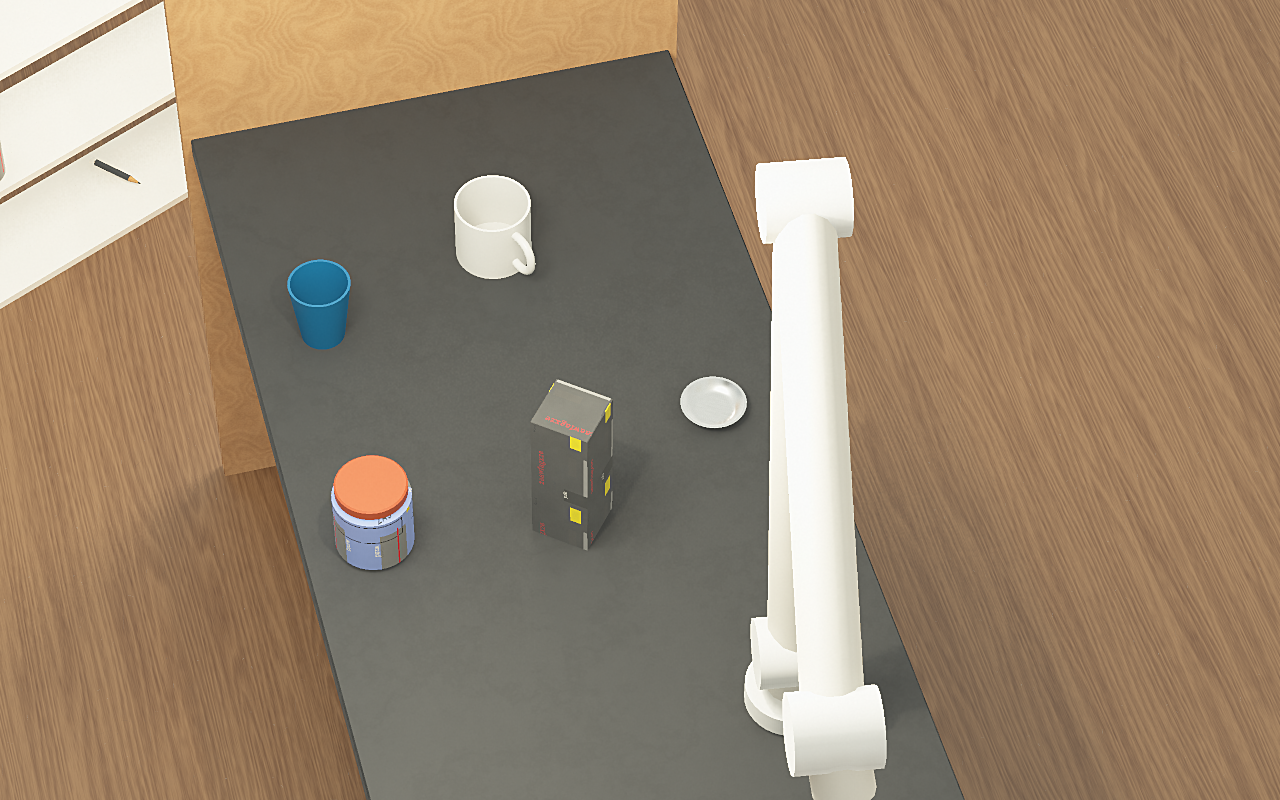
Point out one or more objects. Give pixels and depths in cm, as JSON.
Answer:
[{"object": "cup", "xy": [320, 302], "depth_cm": 419.5}, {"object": "jar", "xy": [372, 513], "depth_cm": 389.8}]

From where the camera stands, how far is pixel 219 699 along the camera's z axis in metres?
4.676

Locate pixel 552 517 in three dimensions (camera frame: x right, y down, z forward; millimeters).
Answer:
(-98, 132, 3981)

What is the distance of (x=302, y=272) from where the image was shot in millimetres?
4153

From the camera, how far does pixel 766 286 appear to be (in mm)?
5144

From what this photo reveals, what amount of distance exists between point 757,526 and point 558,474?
0.256 meters

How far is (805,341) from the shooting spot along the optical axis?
11.007 feet

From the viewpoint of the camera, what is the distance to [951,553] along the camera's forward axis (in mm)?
4842

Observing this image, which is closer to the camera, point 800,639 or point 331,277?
point 800,639

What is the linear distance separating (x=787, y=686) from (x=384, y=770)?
44.1cm

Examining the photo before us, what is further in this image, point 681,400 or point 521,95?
point 521,95

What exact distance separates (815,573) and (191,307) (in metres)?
2.013

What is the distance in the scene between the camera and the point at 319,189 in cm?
434.5

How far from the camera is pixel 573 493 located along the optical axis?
393.0 cm

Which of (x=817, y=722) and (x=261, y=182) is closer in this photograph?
(x=817, y=722)

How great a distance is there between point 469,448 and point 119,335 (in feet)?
3.712

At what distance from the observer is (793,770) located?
127.91 inches

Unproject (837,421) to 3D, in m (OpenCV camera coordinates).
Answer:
(0.185, 0.020, 3.335)
